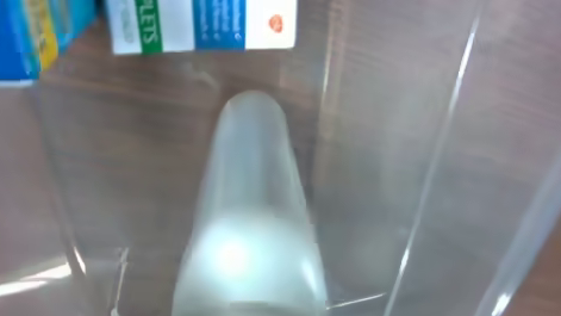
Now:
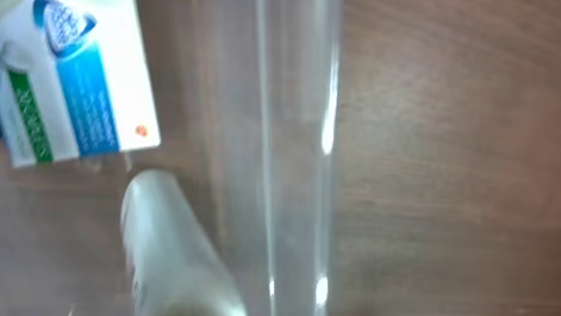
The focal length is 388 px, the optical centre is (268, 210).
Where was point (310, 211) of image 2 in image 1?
[420, 162]
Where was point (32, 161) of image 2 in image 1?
[137, 49]
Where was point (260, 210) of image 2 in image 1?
[366, 153]
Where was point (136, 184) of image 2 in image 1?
[235, 104]
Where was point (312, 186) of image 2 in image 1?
[431, 132]
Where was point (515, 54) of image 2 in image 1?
out of view
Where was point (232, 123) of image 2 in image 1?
[361, 39]
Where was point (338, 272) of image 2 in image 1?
[431, 236]
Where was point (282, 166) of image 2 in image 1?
[405, 102]
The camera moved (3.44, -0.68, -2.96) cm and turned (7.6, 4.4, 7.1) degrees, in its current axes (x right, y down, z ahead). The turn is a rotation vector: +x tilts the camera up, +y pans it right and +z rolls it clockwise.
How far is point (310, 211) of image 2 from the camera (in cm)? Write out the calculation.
In image 1: (420, 162)
Lens distortion: small
With the camera's turn undone = (420, 162) rotated by (-7.6, -4.4, -7.1) degrees = (382, 198)
Parallax in x = 382 − 310 = 72 px
Pixels from centre = 382 − 268 = 114 px
Depth = (focal length × move right − pixels from centre × move ahead) / parallax = (388 × 3.44 − 114 × (-2.96)) / 72 = (1334.72 − (-337.44)) / 72 = 1672.16 / 72 = 23.2 cm
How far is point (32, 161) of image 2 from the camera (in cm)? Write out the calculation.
In image 1: (137, 49)
Lens distortion: small
With the camera's turn undone = (137, 49) rotated by (-7.6, -4.4, -7.1) degrees = (94, 121)
Parallax in x = 94 − 32 = 62 px
Pixels from centre = 94 − 268 = -174 px
Depth = (focal length × move right − pixels from centre × move ahead) / parallax = (388 × 3.44 − (-174) × (-2.96)) / 62 = (1334.72 − 515.04) / 62 = 819.68 / 62 = 13.2 cm
